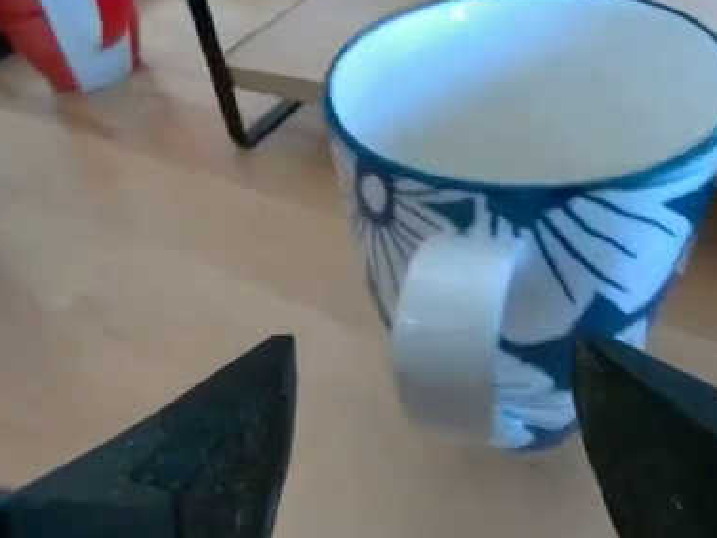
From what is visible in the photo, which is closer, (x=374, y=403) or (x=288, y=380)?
(x=288, y=380)

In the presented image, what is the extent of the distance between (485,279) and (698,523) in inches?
1.94

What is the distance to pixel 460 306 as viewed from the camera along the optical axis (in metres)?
0.11

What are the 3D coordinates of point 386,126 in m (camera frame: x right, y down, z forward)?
(0.007, -0.033, 0.145)

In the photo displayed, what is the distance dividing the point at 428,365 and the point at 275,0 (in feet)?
1.34

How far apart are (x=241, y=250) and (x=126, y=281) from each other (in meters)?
0.05

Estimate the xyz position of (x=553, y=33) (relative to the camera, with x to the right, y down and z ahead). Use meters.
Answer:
(0.048, -0.058, 0.149)

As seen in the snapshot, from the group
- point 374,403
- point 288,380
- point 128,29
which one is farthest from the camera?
point 128,29

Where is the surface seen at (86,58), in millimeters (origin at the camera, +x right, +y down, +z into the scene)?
(-158, -123, 362)

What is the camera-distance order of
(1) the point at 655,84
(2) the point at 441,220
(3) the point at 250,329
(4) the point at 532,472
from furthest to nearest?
(3) the point at 250,329, (4) the point at 532,472, (1) the point at 655,84, (2) the point at 441,220

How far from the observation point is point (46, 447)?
206mm

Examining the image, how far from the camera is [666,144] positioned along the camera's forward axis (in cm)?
13.1

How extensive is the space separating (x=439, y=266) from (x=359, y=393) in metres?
0.10

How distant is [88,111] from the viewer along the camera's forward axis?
1.207 ft

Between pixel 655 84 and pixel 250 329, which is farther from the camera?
pixel 250 329

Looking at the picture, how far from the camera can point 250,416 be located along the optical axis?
0.251 feet

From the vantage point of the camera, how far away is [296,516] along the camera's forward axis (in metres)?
0.18

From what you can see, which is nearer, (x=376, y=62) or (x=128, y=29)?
(x=376, y=62)

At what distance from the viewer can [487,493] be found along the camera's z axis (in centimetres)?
17.5

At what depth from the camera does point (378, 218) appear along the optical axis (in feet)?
0.41

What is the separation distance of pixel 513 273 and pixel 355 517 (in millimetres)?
97

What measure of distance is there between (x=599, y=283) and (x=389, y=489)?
96 millimetres

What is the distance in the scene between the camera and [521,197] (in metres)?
0.10
